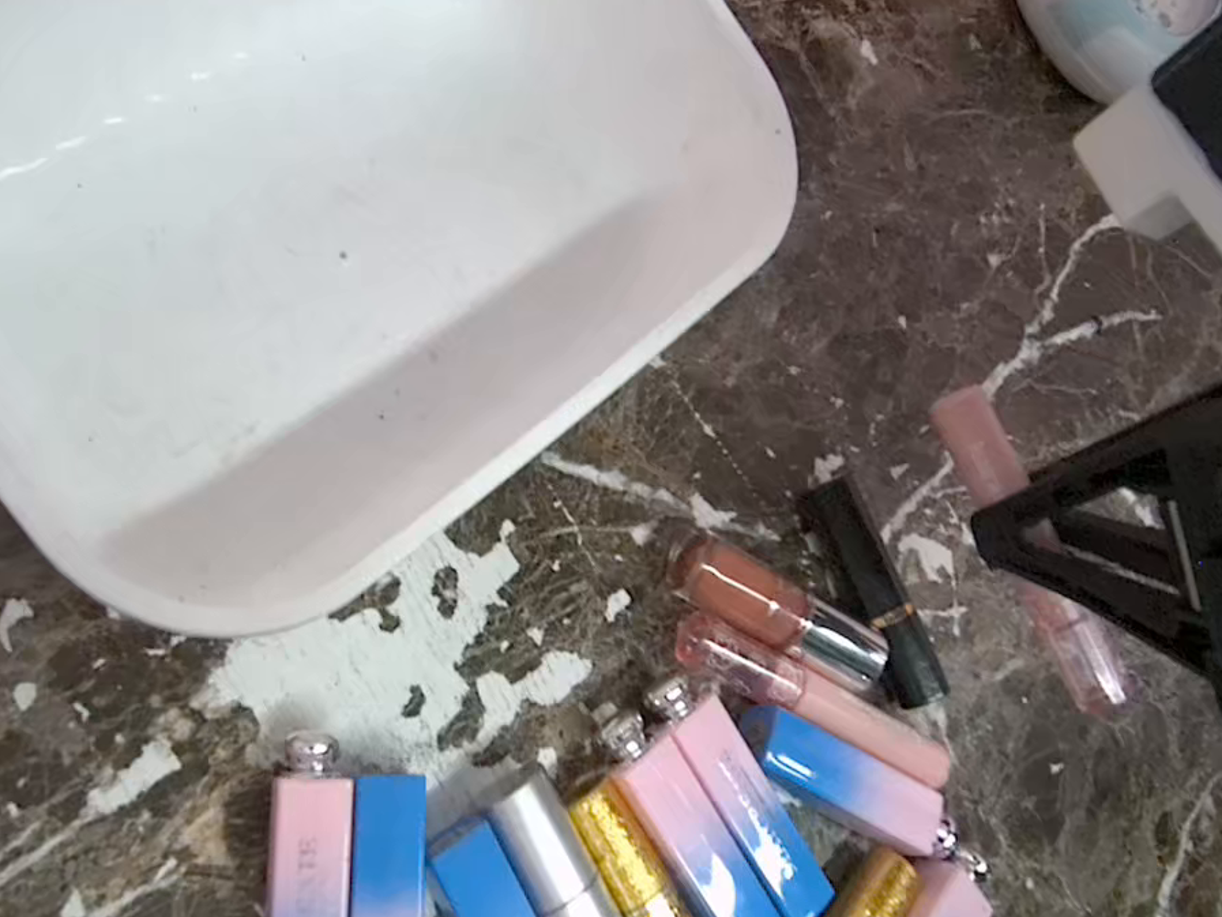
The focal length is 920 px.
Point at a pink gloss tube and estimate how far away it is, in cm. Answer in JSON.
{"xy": [773, 679], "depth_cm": 30.0}
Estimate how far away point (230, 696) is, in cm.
25.4
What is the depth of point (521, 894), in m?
0.249
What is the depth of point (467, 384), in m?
0.293
